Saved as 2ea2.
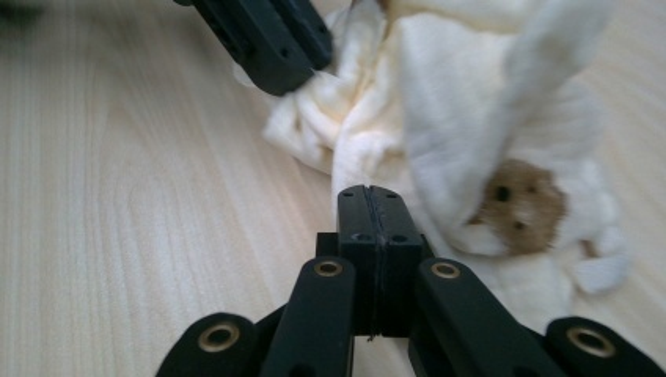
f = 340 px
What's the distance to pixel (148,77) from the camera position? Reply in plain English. About 0.183 m from the camera.
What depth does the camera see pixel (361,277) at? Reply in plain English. I'd say 0.074 m.
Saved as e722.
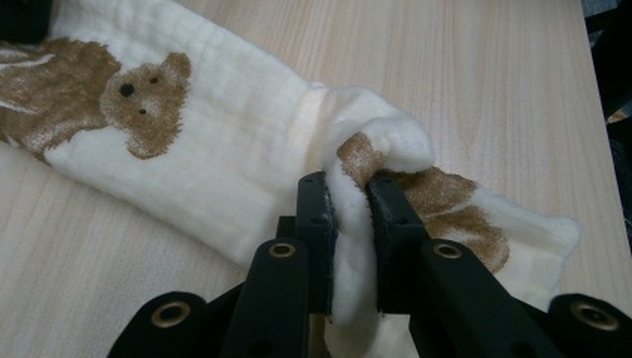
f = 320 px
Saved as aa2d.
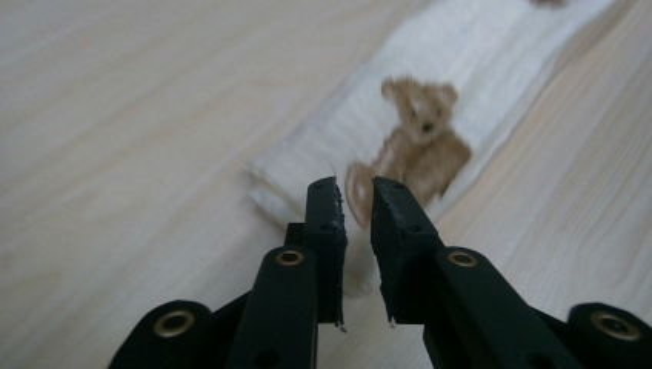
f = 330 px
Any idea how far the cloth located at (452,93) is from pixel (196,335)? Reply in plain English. Around 0.166 m, point to point.
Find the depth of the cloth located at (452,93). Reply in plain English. 0.175 m.
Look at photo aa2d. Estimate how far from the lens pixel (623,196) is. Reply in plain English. Roughly 0.151 m from the viewpoint.
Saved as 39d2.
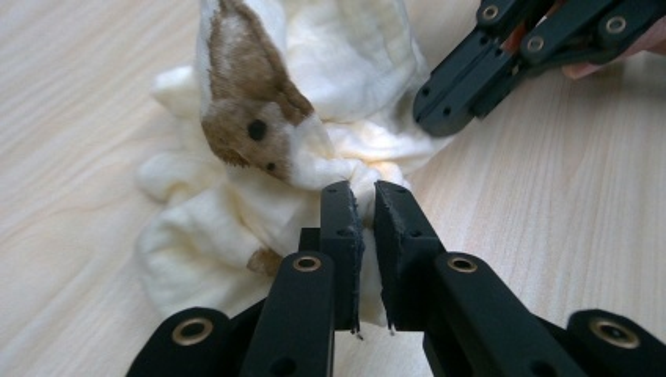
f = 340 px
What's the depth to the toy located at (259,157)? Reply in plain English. Roughly 0.086 m from the viewpoint.
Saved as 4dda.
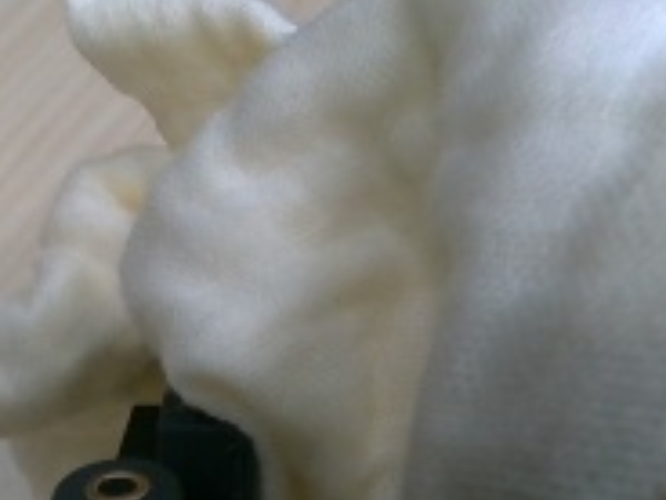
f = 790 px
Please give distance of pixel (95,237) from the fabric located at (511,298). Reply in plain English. 0.077 m
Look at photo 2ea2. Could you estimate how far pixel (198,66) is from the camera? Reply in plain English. I'd estimate 0.184 m.
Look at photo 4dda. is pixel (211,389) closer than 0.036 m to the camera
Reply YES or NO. NO
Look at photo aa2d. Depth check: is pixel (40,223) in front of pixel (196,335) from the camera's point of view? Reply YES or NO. NO
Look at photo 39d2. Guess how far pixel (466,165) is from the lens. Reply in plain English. Its depth is about 0.168 m.
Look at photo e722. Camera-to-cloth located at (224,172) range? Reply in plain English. Approximately 0.099 m.
